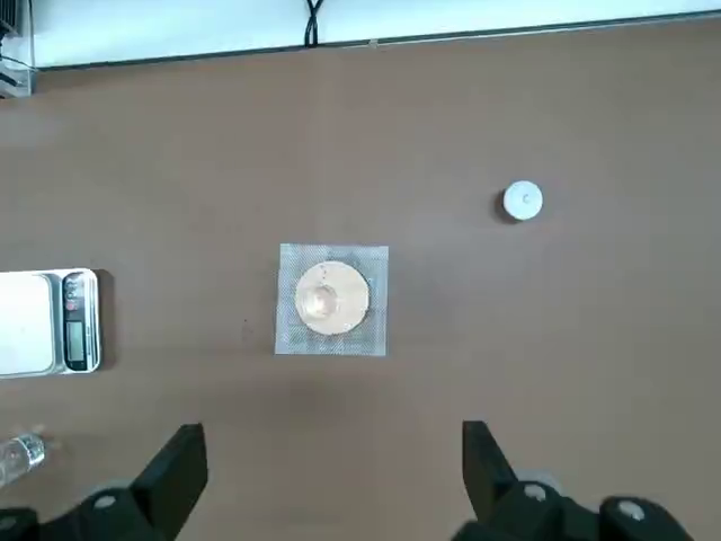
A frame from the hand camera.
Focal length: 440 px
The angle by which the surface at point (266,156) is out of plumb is 90 degrees.
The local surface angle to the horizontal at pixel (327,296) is 9 degrees.
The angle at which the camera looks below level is 87 degrees.
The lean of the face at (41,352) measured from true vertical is 89 degrees.
